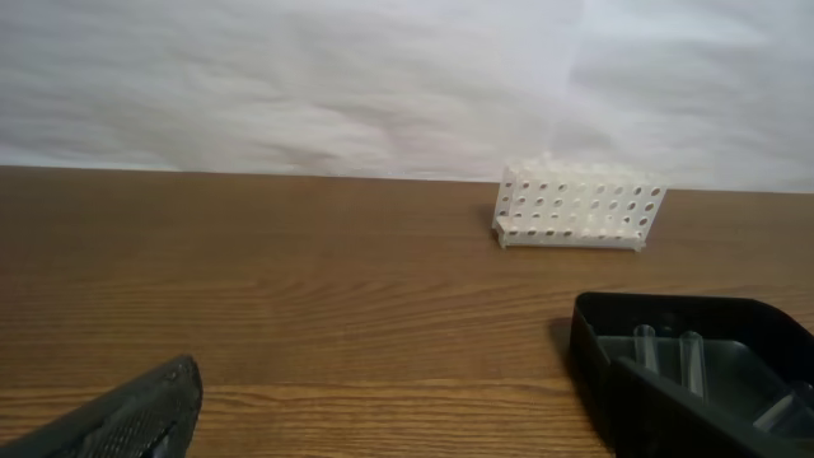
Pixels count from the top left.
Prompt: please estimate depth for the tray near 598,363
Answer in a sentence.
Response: The camera's distance to the tray near 598,363 comes out to 29.7 cm.

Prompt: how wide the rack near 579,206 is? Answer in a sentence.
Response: A grasp on the rack near 579,206 requires a jaw opening of about 9.8 cm.

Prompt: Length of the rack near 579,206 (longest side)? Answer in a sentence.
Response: The span of the rack near 579,206 along its longest direction is 19.1 cm.

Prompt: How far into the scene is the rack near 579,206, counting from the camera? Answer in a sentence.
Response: The distance from the camera to the rack near 579,206 is 47.6 cm.

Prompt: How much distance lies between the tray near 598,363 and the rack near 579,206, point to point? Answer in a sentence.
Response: In the real scene, the tray near 598,363 and the rack near 579,206 are separated by 22.7 cm, point to point.

